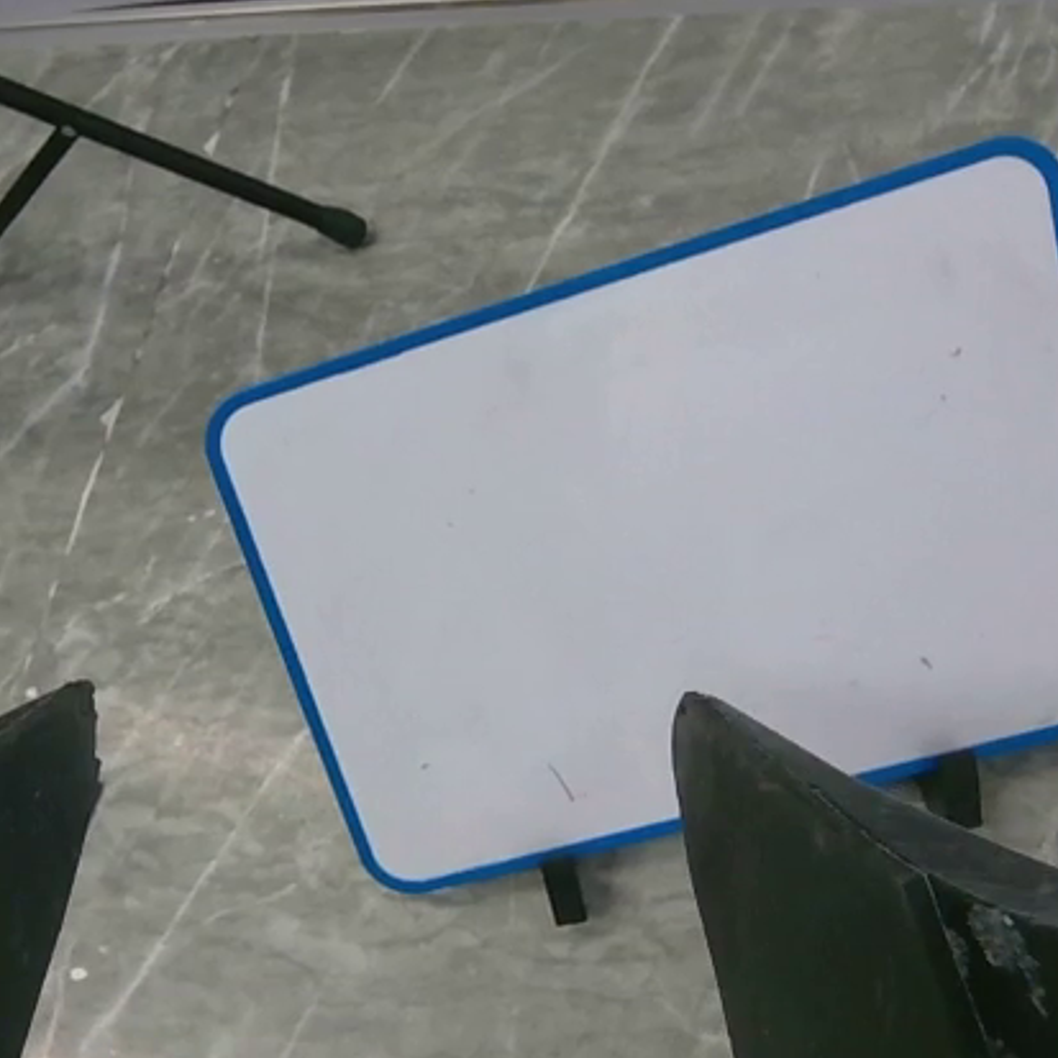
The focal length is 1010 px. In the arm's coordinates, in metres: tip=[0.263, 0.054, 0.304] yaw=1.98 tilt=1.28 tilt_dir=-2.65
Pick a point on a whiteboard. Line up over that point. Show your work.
Whiteboard: pixel (682, 485)
Going straight down, the gripper lands at: (604, 893)
Gap right in the picture ≈ 0.047 m
Gap up in the picture ≈ 0.128 m
Picture right, in the arm's axes = (cos(yaw), sin(yaw)) = (cos(1.98), sin(1.98)) = (-0.398, 0.917)
Picture up, in the arm's axes = (-sin(yaw), cos(yaw)) = (-0.917, -0.398)
Move = gap right × picture right + gap up × picture up = 0.047 × (-0.398, 0.917) + 0.128 × (-0.917, -0.398) = (-0.136, -0.008) m
Goal = tip + move = (0.263, 0.054) + (-0.136, -0.008) = (0.127, 0.046) m
Distance to move = √((-0.136)² + (-0.008)²) = 0.136 m
Lined up before the move (within 0.02 m)? 0.136 ≥ 0.02, so no
